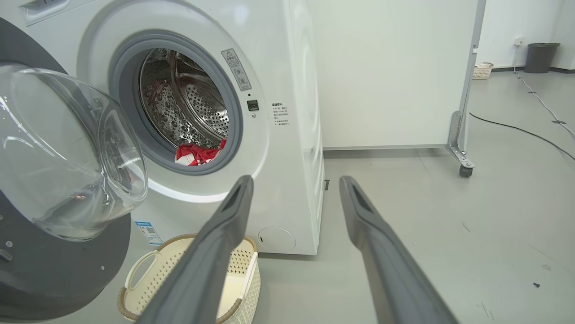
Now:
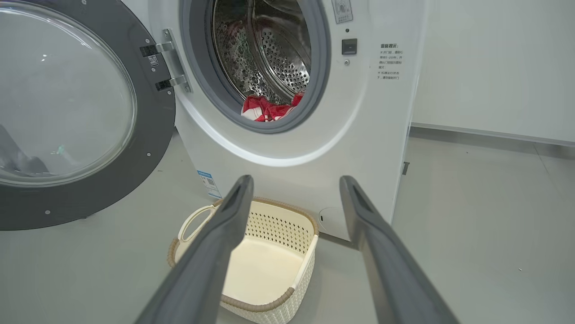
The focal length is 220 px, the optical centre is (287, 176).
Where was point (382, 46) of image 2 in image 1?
[273, 104]
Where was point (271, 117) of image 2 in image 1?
[203, 160]
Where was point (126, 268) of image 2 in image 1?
out of view
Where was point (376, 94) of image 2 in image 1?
[278, 136]
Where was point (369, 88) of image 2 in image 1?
[272, 133]
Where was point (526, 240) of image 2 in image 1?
[418, 223]
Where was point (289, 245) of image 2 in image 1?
[237, 270]
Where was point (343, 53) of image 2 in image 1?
[249, 109]
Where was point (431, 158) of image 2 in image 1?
[345, 174]
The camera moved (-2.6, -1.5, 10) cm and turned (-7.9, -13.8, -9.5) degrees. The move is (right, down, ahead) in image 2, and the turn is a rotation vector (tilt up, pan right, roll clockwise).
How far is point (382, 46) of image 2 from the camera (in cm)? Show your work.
Match in image 1: (273, 104)
Lens distortion: small
With the camera's turn undone = (273, 104) rotated by (7.9, 13.8, 9.5) degrees = (343, 70)
Shift in x = 343 − 382 = -39 px
Pixels from centre = 343 − 287 = 56 px
Depth = (focal length × move right − pixels from centre × move ahead) / shift = (220 × (-2.6) − 56 × 10) / (-39) = (-572 − 560) / (-39) = -1132 / (-39) = 29.0 cm
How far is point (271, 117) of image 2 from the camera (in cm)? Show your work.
Match in image 1: (203, 160)
Lens distortion: small
With the camera's turn undone = (203, 160) rotated by (7.9, 13.8, 9.5) degrees = (264, 122)
Shift in x = 264 − 271 = -7 px, too small to triangulate
Estimated depth ≈ 47.5 cm
